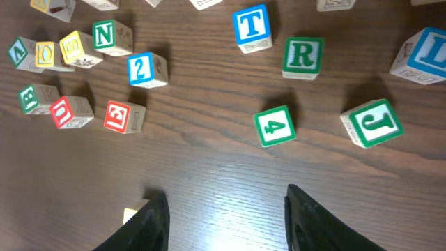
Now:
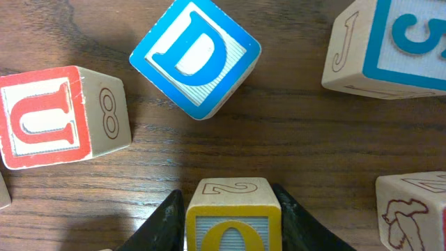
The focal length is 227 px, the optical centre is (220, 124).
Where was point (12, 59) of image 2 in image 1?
out of view
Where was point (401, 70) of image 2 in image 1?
out of view
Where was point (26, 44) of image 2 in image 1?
out of view
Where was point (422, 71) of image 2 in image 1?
out of view
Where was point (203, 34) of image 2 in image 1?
out of view
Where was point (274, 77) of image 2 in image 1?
out of view
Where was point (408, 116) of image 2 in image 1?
out of view
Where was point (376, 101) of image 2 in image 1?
out of view
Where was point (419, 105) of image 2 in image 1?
out of view
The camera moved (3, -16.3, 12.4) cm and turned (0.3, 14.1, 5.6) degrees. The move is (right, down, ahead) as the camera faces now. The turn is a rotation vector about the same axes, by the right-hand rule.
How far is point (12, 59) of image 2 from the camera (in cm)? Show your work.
Match in image 1: out of view, so can't triangulate
Estimated depth ≈ 10.2 cm
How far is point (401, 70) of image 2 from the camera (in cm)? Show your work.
Match in image 1: out of view, so can't triangulate
Estimated depth ≈ 6.6 cm
